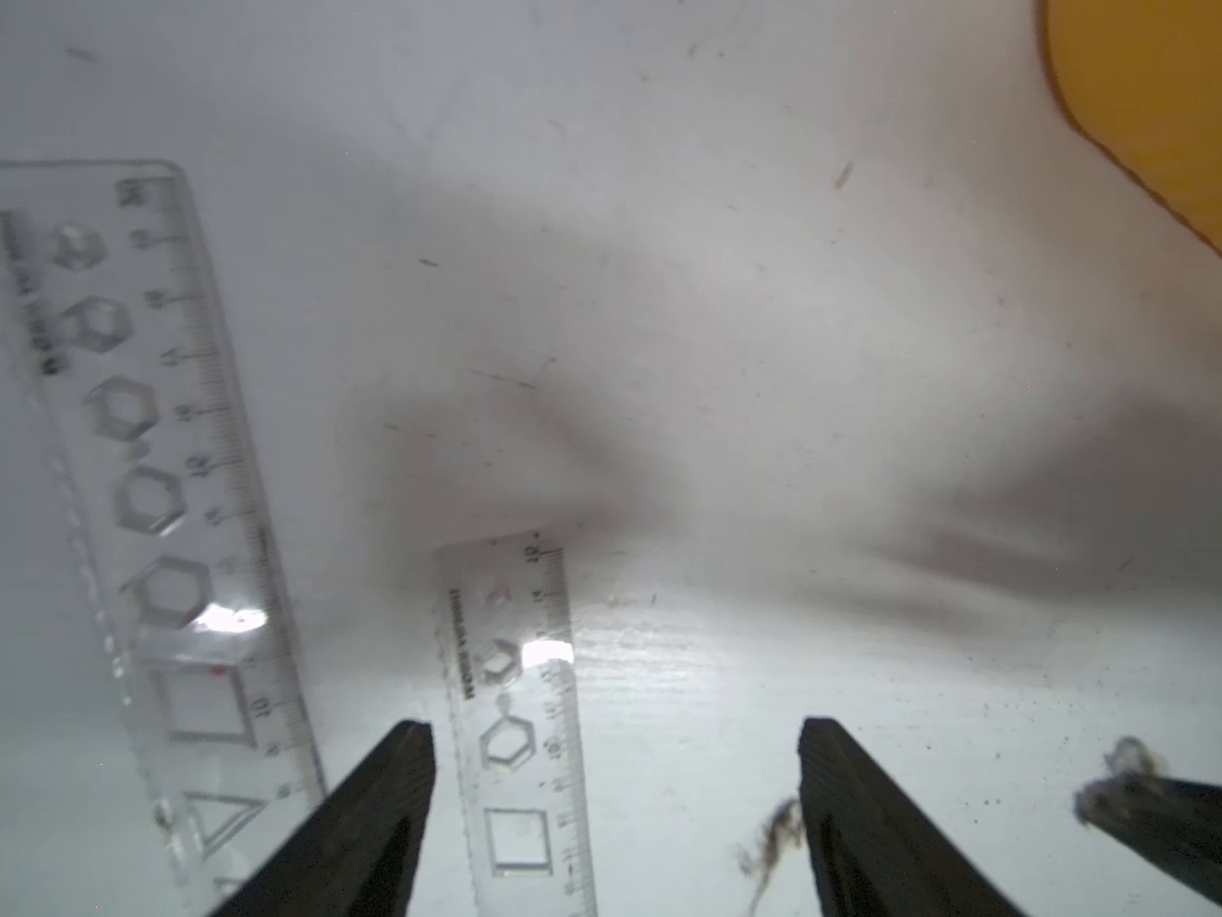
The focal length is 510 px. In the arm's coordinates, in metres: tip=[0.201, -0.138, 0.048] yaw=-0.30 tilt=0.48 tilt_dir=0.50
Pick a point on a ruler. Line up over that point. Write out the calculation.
Ruler: at (95, 259)
Going straight down, the gripper lands at: (566, 637)
Error right in the image ≈ -0.087 m
Error up in the image ≈ 0.083 m
Image right, in the arm's axes = (cos(yaw), sin(yaw)) = (cos(-0.30), sin(-0.30)) = (0.955, -0.296)
Image up, in the arm's axes = (-sin(yaw), cos(yaw)) = (0.296, 0.955)
Move = error right × image right + error up × image up = -0.087 × (0.955, -0.296) + 0.083 × (0.296, 0.955) = (-0.059, 0.105) m
Goal = tip + move = (0.201, -0.138) + (-0.059, 0.105) = (0.142, -0.033) m
Length of the move = √((-0.059)² + 0.105²) = 0.120 m
Lined up before the move (within 0.02 m)? 0.120 ≥ 0.02, so no
